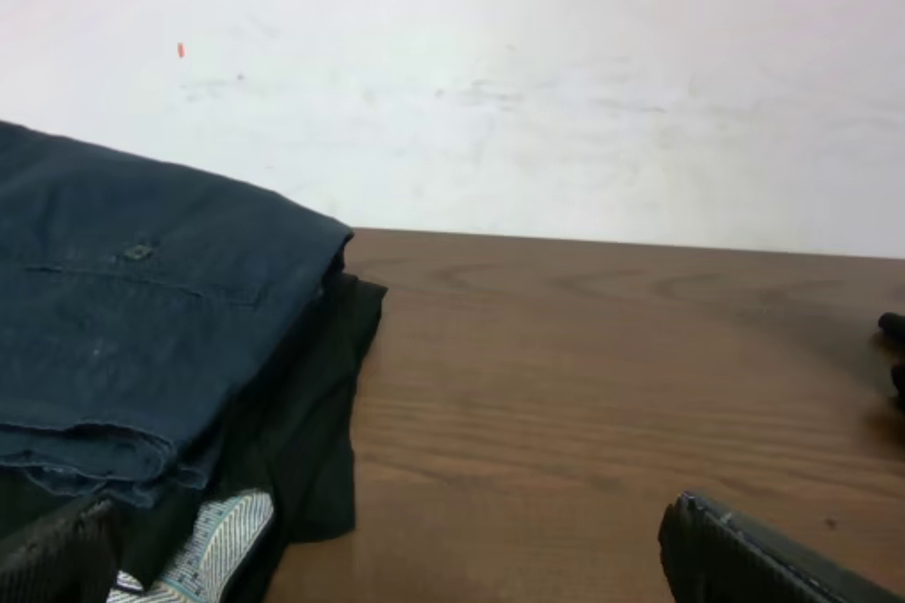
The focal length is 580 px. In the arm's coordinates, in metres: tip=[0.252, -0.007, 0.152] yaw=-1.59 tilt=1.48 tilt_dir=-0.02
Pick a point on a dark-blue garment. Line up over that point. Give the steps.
Dark-blue garment: at (73, 284)
Where the gripper would land: below the image
Gap right in the image ≈ -0.149 m
Gap up in the image ≈ 0.176 m
Image right, in the arm's axes = (cos(yaw), sin(yaw)) = (cos(-1.59), sin(-1.59)) = (-0.019, -1.000)
Image up, in the arm's axes = (-sin(yaw), cos(yaw)) = (1.000, -0.019)
Move = gap right * image right + gap up * image up = -0.149 * (-0.019, -1.000) + 0.176 * (1.000, -0.019) = (0.179, 0.146) m
Target = tip + move = (0.252, -0.007) + (0.179, 0.146) = (0.431, 0.139) m
Distance to move = sqrt(0.179^2 + 0.146^2) = 0.231 m
Lined up before moving (within 0.02 m)? 0.231 >= 0.02, so no
